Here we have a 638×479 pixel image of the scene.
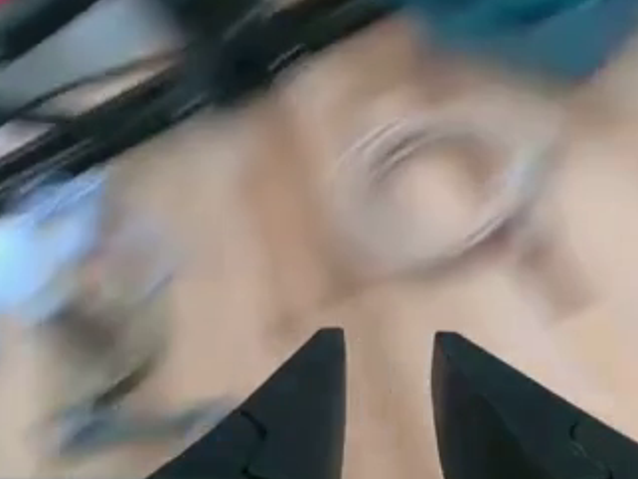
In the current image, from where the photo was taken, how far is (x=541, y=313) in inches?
16.09

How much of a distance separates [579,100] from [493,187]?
0.333ft

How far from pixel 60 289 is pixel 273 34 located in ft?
1.08

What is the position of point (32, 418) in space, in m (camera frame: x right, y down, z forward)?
(-0.228, 0.142, 0.513)

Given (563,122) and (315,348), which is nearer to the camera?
(315,348)

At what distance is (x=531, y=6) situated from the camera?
553 millimetres

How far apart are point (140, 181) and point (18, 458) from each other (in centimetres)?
27.2

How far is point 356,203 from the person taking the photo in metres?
0.52

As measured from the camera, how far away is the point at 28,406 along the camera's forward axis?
1.714 feet

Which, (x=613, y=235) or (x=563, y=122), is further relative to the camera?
(x=563, y=122)

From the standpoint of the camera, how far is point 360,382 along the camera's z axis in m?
0.43

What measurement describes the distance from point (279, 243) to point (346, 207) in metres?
0.06

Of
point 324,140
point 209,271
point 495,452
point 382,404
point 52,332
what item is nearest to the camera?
point 495,452

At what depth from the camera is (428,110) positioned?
54.8 cm

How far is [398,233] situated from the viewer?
0.49m

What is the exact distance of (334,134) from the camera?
1.886ft

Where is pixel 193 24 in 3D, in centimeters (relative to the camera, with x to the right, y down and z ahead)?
(-11.6, -20.0, 60.4)

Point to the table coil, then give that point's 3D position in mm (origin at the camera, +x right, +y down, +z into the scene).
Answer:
(438,193), at (92, -35, 494)
